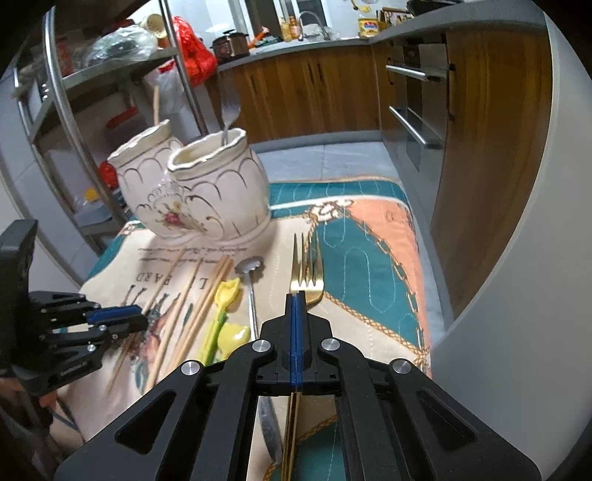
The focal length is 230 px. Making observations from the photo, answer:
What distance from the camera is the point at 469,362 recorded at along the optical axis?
0.227m

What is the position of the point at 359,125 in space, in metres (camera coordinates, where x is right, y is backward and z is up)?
(0.447, -1.418, 0.844)

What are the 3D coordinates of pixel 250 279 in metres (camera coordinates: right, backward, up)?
(-0.040, -0.192, -0.030)

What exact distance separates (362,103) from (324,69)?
1.139 feet

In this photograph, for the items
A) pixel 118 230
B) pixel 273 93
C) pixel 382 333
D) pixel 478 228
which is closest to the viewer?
pixel 382 333

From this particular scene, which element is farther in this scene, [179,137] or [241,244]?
[179,137]

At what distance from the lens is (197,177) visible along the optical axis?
167 mm

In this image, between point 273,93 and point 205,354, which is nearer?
point 205,354

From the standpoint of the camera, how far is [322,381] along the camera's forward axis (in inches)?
2.63

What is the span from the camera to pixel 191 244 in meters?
0.242

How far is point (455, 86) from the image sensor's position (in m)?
0.322

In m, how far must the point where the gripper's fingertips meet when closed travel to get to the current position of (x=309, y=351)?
0.050

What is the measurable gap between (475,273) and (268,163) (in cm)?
145.2

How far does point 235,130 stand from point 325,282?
6.48 inches

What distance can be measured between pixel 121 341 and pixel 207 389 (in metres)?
0.181

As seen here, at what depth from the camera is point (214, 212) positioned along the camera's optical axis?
0.603 feet

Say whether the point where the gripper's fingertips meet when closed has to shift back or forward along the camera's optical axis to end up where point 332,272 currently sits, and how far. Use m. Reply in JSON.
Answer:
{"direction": "forward", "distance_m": 0.051}

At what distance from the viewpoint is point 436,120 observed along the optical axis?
493 millimetres

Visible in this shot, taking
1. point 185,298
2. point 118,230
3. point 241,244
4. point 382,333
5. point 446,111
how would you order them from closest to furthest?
1. point 382,333
2. point 185,298
3. point 241,244
4. point 446,111
5. point 118,230

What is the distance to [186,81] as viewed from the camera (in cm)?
64.6

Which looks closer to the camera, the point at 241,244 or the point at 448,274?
the point at 241,244

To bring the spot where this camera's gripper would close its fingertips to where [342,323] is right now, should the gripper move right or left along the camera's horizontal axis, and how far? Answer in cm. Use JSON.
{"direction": "right", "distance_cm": 3.0}

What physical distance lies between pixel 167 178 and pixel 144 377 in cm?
18.2

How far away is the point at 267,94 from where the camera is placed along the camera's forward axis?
132.6 centimetres

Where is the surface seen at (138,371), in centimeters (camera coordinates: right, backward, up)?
(-13.6, -13.8, -10.9)

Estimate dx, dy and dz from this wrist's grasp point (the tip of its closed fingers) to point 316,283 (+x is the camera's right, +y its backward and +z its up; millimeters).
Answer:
(14, -45, 7)

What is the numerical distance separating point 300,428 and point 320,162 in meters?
1.442
